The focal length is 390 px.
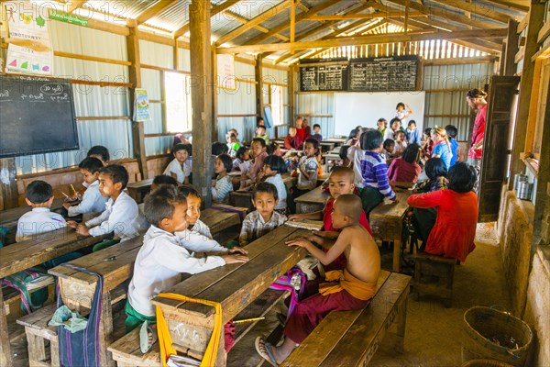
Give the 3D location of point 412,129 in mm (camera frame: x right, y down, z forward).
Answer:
(3094, -1211, 8734)

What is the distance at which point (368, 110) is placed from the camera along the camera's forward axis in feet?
40.4

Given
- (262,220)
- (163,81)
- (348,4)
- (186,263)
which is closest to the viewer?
(186,263)

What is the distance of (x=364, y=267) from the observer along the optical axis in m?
2.29

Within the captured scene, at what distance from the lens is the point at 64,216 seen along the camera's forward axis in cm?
379

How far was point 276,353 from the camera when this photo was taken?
7.84 feet

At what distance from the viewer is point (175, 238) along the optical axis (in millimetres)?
2111

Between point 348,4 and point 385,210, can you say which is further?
point 348,4

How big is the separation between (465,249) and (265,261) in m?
2.14

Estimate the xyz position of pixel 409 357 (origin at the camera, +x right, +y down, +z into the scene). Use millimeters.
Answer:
(940, 1216, 2709)

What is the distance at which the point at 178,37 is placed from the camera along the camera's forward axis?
7.71 m

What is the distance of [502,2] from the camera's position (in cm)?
528

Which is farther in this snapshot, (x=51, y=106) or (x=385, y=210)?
(x=51, y=106)

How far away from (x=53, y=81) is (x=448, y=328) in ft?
18.3

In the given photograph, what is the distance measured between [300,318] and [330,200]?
96 cm

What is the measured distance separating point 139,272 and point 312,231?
1.18 m

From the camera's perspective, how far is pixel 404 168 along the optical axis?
505cm

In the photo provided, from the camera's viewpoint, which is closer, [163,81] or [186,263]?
[186,263]

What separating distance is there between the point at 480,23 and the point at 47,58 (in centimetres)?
796

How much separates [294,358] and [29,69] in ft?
16.5

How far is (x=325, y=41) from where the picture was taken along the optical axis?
7090 mm

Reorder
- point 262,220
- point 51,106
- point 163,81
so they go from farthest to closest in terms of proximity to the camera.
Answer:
point 163,81 > point 51,106 > point 262,220

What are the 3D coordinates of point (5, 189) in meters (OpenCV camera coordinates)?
(-3.35, 0.07, 4.80)
